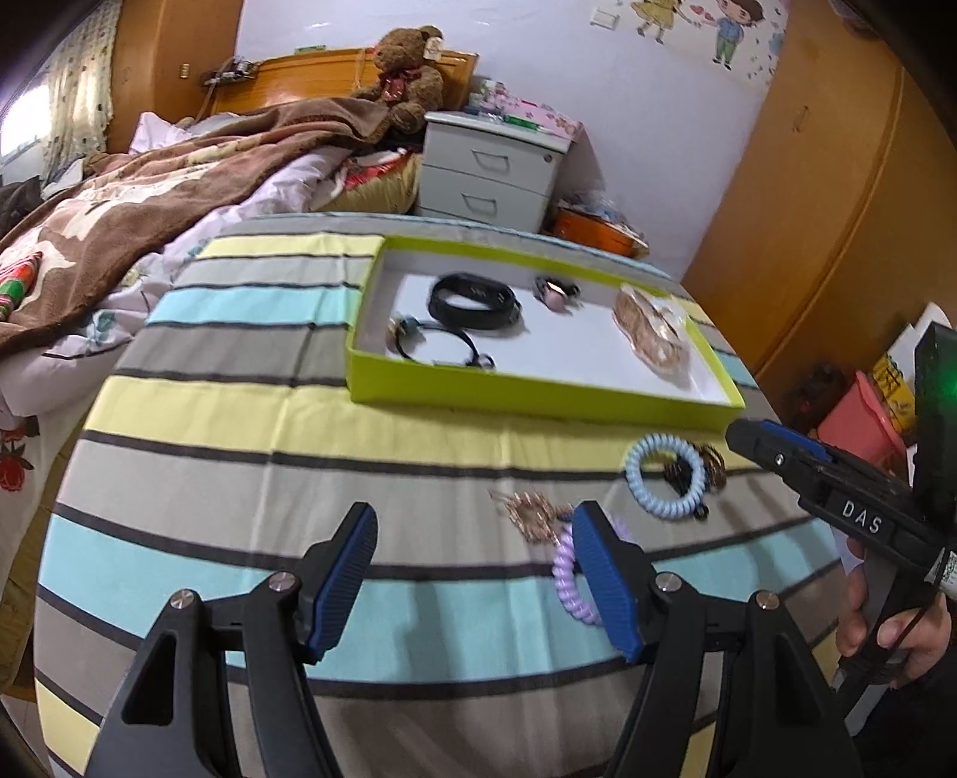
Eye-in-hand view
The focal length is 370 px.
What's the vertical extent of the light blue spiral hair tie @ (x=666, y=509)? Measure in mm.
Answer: around 19 mm
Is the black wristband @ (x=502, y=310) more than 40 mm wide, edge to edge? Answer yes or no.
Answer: yes
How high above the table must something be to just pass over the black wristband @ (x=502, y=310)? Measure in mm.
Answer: around 21 mm
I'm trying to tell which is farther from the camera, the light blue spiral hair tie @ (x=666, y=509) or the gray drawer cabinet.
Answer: the gray drawer cabinet
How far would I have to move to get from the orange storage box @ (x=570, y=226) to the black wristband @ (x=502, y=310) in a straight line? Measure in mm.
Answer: around 1077 mm
